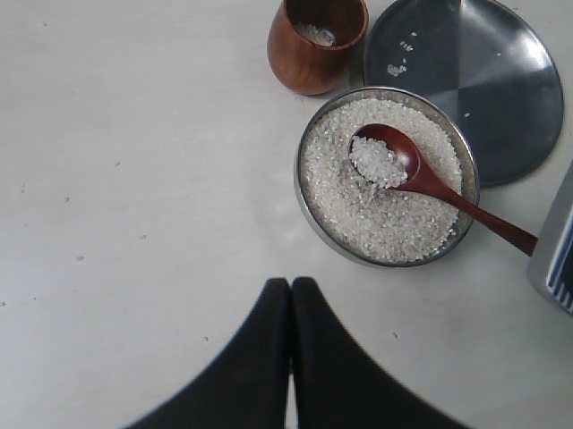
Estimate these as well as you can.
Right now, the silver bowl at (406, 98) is 26.3 centimetres from the gripper tips.
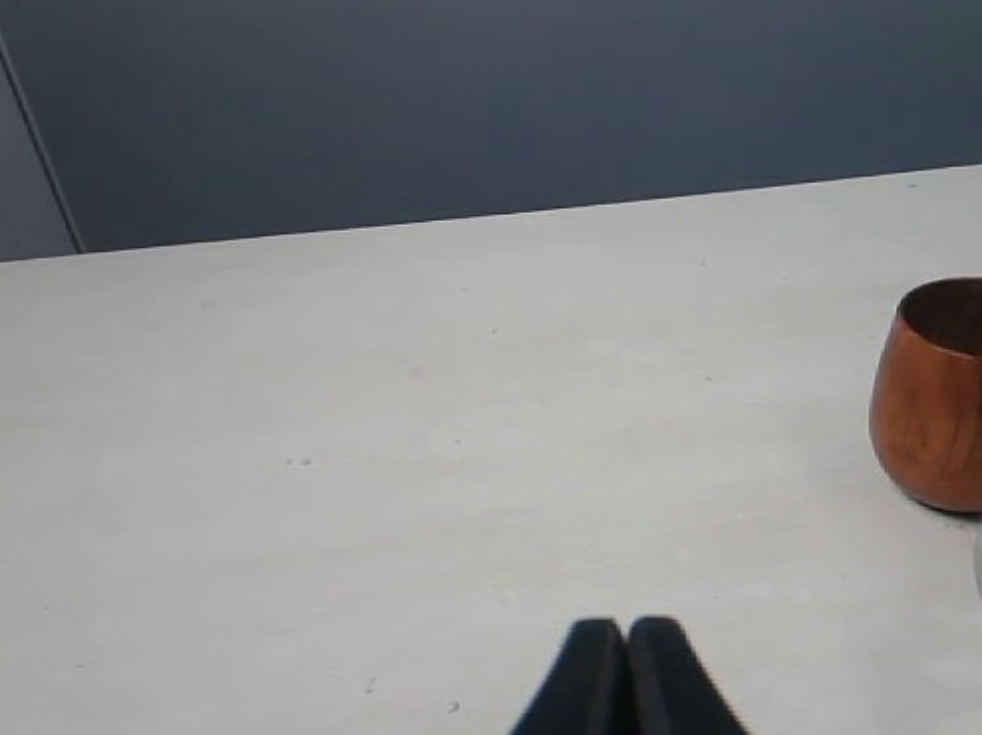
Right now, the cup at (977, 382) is 26.9 centimetres from the gripper tips.
